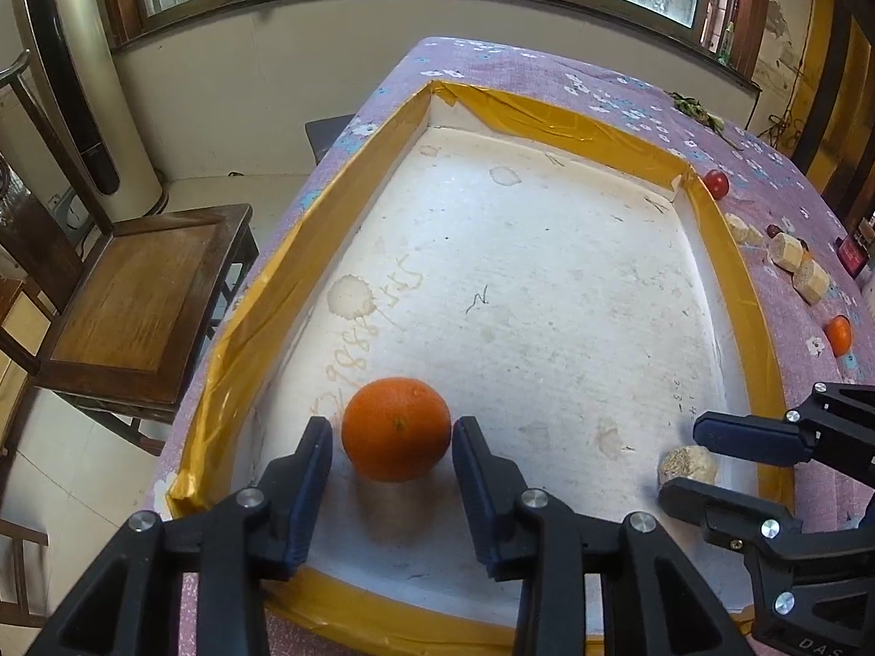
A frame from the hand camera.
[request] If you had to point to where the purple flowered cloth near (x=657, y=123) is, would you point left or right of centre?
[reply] right
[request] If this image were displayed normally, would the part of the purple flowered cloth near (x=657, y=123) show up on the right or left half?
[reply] right
